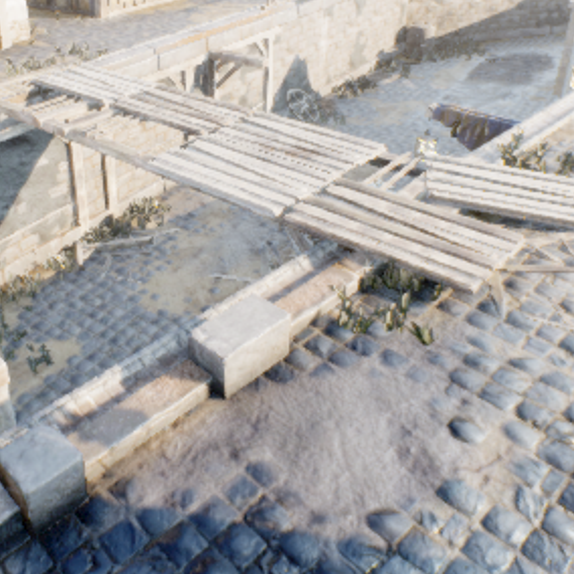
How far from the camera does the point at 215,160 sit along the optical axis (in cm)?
806

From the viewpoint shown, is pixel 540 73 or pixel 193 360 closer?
pixel 193 360

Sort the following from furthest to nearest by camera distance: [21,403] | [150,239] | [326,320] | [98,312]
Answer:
[150,239] → [98,312] → [21,403] → [326,320]

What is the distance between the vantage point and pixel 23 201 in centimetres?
1123

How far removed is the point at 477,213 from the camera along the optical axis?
25.5 feet

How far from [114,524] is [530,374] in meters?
3.35

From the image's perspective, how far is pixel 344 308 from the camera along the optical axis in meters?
5.85

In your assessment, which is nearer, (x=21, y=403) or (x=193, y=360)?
(x=193, y=360)

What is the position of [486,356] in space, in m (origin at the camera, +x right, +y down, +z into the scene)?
(1.55, 0.49, 5.77)

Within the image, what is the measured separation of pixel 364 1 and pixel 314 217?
16874 mm

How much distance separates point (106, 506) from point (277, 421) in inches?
53.0

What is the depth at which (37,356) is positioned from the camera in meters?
10.1

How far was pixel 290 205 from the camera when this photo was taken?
281 inches

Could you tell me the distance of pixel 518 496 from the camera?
471 centimetres

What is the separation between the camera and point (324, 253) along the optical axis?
6804 mm

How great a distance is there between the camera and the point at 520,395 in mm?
5443

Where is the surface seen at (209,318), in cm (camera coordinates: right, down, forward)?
(-71, 24, 579)

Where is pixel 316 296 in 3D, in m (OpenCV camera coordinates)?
(0.23, 0.04, 6.00)

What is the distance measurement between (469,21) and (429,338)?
951 inches

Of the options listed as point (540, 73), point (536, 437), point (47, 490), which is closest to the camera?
point (47, 490)

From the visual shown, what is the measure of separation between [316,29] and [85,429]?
16.9m

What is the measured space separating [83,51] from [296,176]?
7.65 meters

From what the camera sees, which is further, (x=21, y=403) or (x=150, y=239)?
(x=150, y=239)
